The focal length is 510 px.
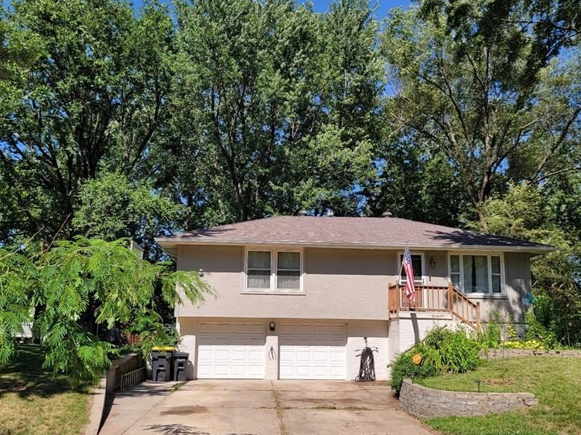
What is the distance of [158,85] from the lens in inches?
1002

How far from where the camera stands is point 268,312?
17.7 metres

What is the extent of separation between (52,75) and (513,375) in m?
21.7

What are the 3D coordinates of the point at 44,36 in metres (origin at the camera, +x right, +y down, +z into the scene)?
(-10.47, -7.69, 22.01)

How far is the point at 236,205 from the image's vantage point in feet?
91.9

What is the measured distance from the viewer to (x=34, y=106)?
22607 millimetres

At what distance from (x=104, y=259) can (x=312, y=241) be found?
12550 millimetres

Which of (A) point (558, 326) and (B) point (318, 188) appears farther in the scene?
(B) point (318, 188)

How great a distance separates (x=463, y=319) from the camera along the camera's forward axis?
1621 centimetres

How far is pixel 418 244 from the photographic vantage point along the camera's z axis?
18.0 m

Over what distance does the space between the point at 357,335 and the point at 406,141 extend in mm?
16843

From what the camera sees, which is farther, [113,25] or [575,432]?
[113,25]

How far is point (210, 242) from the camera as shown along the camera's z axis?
1751 centimetres

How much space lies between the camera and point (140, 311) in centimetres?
624

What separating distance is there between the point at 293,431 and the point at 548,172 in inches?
1054

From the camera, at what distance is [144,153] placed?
92.4ft

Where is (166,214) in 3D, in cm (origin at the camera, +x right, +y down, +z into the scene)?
(-546, -13, 2246)

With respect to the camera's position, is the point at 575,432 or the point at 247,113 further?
the point at 247,113

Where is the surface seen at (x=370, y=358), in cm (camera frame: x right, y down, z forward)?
(284, 499, 1770)

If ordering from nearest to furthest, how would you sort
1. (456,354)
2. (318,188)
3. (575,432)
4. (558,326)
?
(575,432) < (456,354) < (558,326) < (318,188)

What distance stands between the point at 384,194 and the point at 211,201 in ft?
34.1

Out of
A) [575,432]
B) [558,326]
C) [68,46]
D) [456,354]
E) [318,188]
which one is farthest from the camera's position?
[318,188]

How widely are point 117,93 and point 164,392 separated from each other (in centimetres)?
1544
